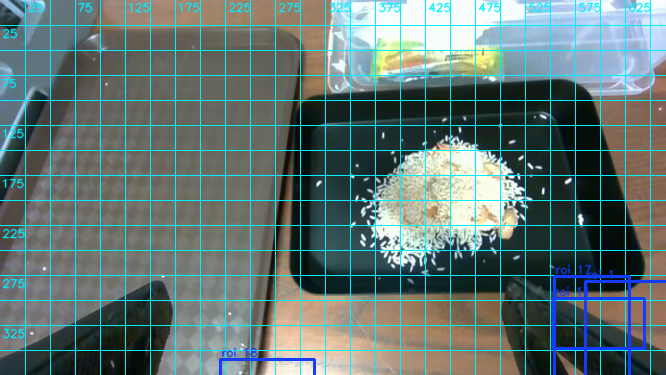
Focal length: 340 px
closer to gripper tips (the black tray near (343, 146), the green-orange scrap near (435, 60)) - the black tray
